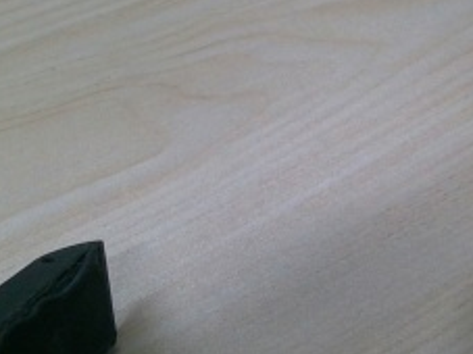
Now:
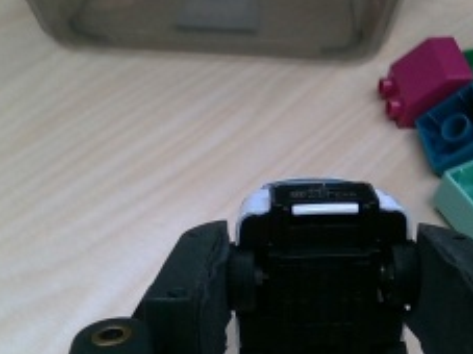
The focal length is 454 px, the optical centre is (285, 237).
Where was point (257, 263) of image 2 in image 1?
moved
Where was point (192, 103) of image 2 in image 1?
out of view
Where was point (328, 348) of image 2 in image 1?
out of view
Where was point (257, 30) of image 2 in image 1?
out of view
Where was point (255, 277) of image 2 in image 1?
moved
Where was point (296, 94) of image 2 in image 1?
out of view
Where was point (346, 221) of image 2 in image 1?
out of view
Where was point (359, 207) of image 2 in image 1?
out of view
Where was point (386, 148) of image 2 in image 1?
out of view
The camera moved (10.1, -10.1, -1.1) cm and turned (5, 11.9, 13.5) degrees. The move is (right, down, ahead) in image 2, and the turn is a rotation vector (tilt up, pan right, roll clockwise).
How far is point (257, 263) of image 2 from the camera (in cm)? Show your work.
In image 1: it moved, so can't triangulate
Depth by eye ≈ 9.9 cm
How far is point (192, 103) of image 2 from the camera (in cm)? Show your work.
In image 1: out of view, so can't triangulate
Depth by eye ≈ 23.6 cm
